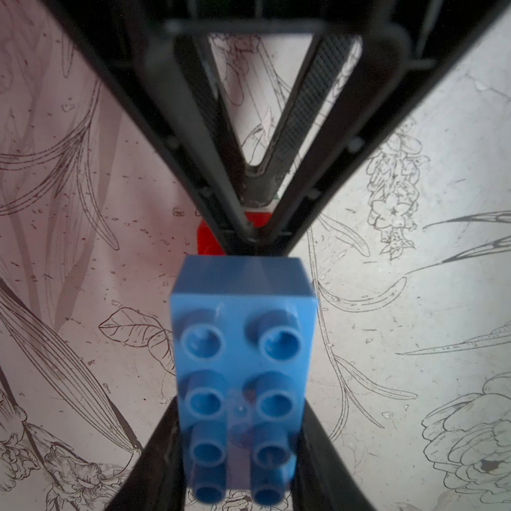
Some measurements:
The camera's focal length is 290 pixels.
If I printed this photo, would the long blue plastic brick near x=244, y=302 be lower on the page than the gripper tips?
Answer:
No.
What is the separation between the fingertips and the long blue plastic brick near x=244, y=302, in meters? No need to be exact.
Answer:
Roughly 0.05 meters.
